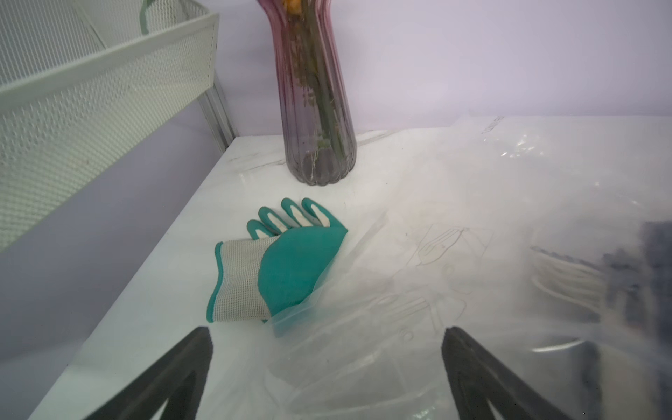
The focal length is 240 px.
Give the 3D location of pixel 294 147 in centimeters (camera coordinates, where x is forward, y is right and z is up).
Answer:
(30.7, -5.0, 7.2)

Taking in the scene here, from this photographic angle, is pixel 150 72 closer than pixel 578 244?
Yes

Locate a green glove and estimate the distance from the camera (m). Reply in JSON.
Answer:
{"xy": [291, 261], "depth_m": 0.227}

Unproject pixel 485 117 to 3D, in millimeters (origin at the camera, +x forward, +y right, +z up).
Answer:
(388, 253, 138)

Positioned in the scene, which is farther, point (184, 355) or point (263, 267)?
point (263, 267)

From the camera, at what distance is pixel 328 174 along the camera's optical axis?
1.052 ft

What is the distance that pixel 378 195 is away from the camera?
0.297 meters

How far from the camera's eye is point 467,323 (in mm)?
185

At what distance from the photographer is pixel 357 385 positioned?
0.546ft

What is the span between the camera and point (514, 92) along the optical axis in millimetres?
363

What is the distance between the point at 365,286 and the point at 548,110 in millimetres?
404

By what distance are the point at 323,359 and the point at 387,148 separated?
282 mm

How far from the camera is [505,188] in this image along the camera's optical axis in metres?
0.276

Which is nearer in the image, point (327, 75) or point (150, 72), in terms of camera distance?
point (150, 72)

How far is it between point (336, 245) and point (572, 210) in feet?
0.817

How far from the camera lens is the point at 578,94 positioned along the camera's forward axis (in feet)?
1.143

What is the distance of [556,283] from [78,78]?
34.8cm

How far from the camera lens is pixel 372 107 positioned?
0.421m
